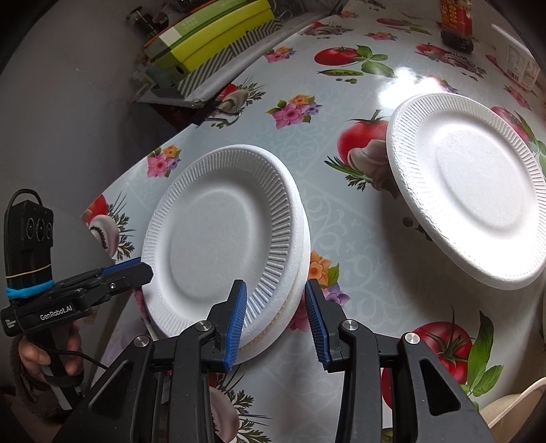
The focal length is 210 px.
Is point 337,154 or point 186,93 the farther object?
point 186,93

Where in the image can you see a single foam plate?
[467, 184]

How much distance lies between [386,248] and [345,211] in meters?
0.039

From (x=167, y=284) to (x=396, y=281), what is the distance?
0.184m

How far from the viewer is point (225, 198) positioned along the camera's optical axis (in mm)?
174

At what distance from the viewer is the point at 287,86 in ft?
0.705

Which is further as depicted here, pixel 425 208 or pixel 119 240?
pixel 119 240

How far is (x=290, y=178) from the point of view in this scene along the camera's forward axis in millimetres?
136

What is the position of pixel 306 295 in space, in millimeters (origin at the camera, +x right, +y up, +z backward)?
(19, -36, -113)

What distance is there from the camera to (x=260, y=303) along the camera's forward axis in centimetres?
12.0

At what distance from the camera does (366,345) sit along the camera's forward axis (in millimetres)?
64

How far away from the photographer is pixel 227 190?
17.5 centimetres

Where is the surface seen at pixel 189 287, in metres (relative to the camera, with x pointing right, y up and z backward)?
(-0.070, -0.047, -0.163)

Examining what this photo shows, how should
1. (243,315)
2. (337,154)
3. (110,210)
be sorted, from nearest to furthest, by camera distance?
(243,315) → (337,154) → (110,210)

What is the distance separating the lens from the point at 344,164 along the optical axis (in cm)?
15.2

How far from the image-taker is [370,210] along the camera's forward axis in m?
0.133

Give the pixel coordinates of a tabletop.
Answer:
(341,211)

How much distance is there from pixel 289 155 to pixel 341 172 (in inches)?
2.01

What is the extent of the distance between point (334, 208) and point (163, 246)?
163mm
